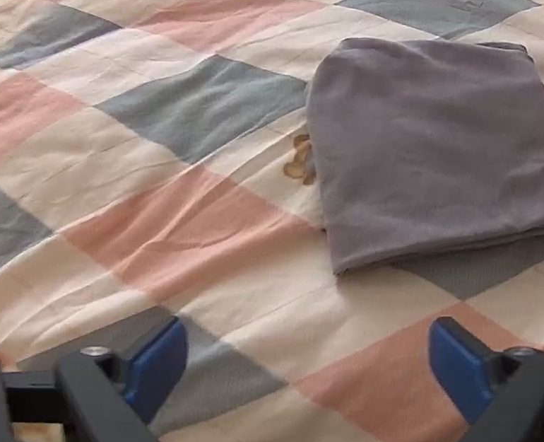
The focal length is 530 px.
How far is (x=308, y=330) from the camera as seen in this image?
38.5cm

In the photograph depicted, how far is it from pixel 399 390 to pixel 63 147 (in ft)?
1.232

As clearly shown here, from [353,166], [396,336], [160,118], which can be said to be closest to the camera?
[396,336]

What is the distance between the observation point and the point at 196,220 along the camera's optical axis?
17.29 inches

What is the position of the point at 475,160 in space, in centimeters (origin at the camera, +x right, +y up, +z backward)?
(16.7, 4.9, -41.1)

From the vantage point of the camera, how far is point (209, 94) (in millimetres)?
506

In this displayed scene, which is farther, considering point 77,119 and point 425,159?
point 77,119

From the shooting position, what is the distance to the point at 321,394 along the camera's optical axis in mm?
369

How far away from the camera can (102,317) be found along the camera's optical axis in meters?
0.409

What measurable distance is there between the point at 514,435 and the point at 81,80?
0.555 m

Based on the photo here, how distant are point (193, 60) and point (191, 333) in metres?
0.289

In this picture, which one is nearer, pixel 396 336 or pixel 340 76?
pixel 396 336

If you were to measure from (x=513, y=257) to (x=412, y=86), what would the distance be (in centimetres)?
16.8

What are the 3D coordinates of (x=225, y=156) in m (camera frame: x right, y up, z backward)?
(-0.041, 0.057, -0.465)

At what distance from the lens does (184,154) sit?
1.559 feet

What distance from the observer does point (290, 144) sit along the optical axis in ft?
1.513

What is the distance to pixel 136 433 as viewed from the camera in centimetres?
7.4
